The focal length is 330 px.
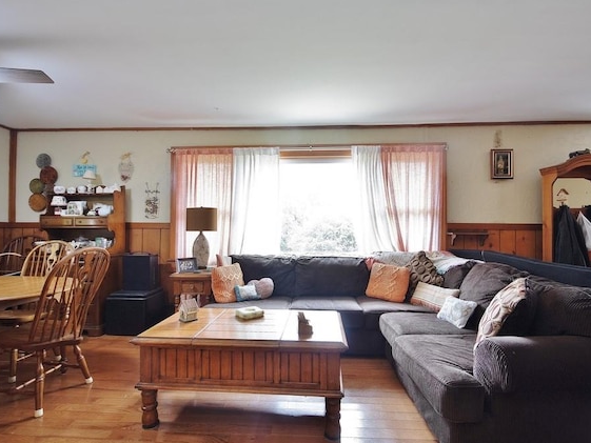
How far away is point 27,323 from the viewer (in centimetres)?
252

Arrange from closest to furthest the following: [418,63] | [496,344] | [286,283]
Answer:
1. [496,344]
2. [418,63]
3. [286,283]

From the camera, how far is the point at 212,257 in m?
3.93

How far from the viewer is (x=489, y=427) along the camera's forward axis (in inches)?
61.4

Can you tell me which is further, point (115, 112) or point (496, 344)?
point (115, 112)

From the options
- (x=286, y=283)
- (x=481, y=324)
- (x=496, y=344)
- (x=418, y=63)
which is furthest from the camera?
(x=286, y=283)

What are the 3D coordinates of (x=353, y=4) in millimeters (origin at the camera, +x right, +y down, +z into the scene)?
(319, -1197, 1840)

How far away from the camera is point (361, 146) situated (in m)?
3.87

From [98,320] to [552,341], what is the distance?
153 inches

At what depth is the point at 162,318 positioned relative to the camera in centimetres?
394

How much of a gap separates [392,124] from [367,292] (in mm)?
1981

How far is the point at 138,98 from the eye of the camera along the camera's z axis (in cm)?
315

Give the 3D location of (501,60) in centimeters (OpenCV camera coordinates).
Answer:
(150, -117, 245)

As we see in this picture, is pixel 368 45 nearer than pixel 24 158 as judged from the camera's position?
Yes

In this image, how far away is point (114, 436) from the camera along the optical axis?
5.95 ft

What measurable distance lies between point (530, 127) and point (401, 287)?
99.0 inches

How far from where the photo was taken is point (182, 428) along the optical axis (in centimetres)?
189

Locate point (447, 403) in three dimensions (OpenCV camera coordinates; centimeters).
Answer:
(69, 83, 154)

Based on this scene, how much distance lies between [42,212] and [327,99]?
375cm

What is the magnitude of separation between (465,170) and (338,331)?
286 cm

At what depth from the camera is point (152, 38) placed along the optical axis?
214 cm

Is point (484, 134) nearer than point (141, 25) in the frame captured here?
No

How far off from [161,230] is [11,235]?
6.22 ft
